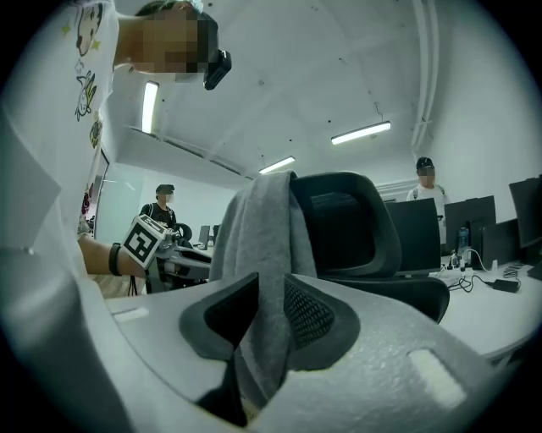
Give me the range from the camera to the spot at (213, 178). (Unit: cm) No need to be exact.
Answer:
342 centimeters.
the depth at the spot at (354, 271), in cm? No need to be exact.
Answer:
16 centimeters.
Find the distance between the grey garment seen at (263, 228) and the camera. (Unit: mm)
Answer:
142 millimeters.
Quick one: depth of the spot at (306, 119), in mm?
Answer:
2193 millimeters.
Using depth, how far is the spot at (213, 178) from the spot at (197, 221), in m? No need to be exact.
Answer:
1.34 meters.
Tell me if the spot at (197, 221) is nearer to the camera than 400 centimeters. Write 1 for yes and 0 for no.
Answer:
1
